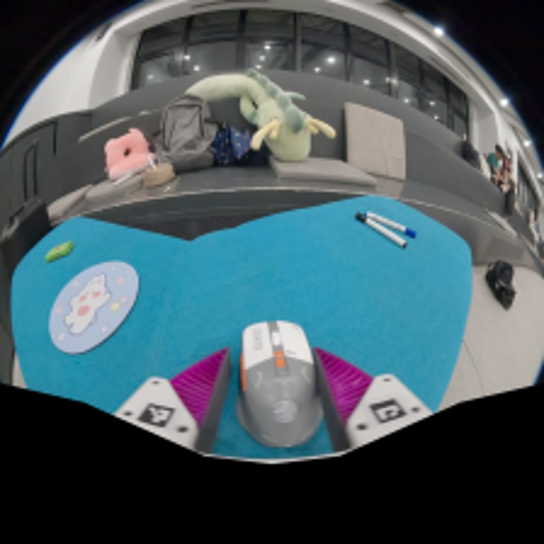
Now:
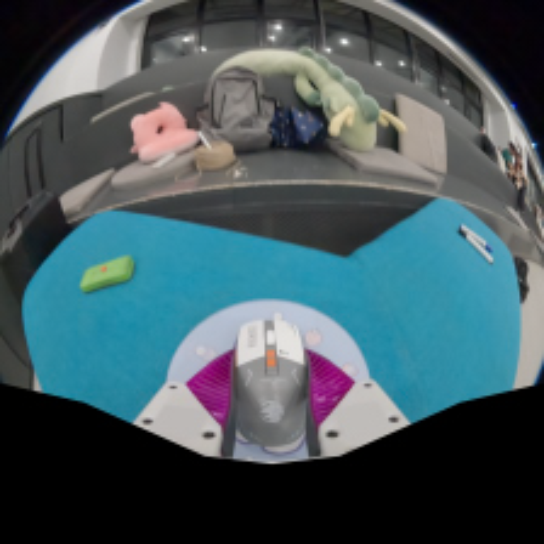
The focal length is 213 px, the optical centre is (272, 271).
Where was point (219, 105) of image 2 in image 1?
[169, 131]
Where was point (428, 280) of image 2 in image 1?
[255, 252]
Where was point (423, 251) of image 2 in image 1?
[277, 231]
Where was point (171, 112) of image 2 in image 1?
[136, 138]
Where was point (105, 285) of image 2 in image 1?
[56, 257]
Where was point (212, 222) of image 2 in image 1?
[144, 227]
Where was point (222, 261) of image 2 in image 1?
[112, 242]
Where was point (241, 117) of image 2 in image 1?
[185, 140]
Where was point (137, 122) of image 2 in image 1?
[109, 146]
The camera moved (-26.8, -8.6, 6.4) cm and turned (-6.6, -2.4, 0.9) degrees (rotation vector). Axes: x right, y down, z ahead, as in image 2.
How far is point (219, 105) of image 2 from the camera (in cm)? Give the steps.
Match in image 1: (169, 131)
Lens distortion: too large to triangulate
Estimated depth ≈ 65.8 cm
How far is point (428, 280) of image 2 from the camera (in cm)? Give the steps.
Match in image 1: (255, 252)
Lens distortion: too large to triangulate
Estimated depth ≈ 27.7 cm
